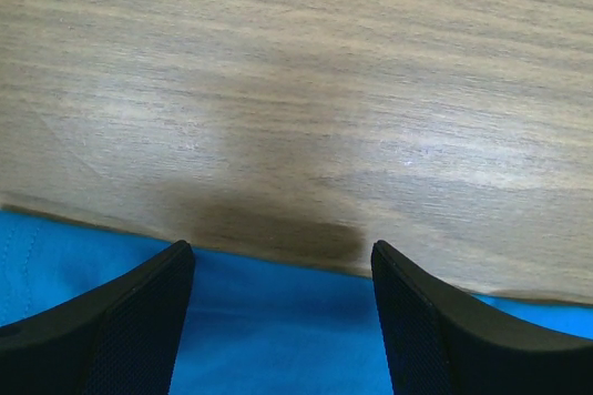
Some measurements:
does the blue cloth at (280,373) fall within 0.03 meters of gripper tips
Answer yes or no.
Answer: no
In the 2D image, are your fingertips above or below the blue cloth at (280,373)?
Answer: above
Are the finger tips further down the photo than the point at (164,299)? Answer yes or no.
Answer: no
